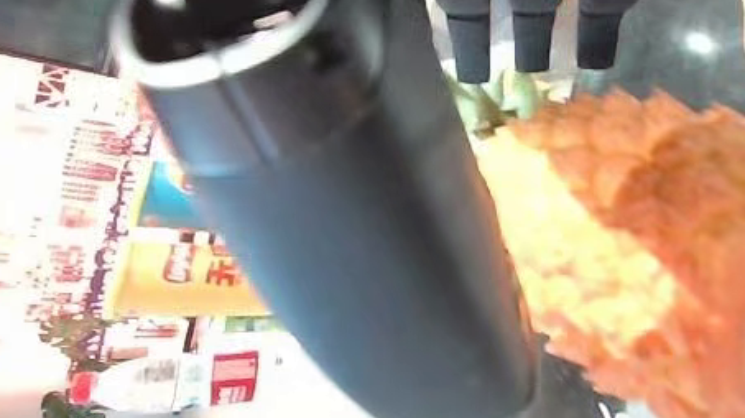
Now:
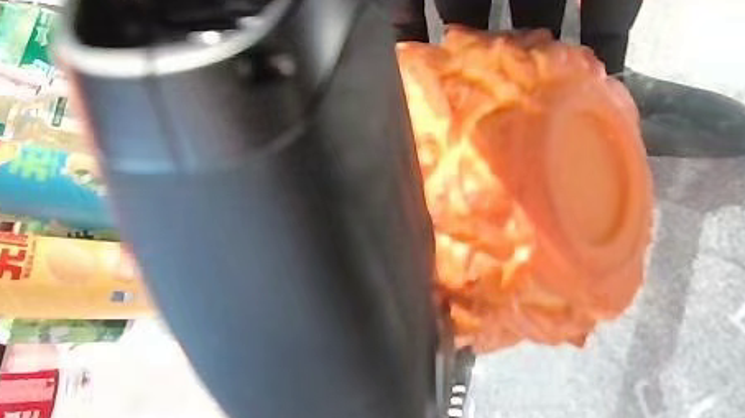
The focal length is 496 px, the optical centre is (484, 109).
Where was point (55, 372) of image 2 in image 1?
[255, 354]
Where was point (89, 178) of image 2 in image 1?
hidden
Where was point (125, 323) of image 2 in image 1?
hidden
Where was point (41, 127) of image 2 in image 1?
hidden
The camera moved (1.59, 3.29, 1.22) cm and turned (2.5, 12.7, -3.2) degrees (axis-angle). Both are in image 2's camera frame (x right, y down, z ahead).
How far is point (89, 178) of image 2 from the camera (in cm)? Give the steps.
Match in image 1: hidden, so can't triangulate
Estimated depth ≈ 40.3 cm
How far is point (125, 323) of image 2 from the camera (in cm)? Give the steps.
Match in image 1: hidden, so can't triangulate
Estimated depth ≈ 45.7 cm
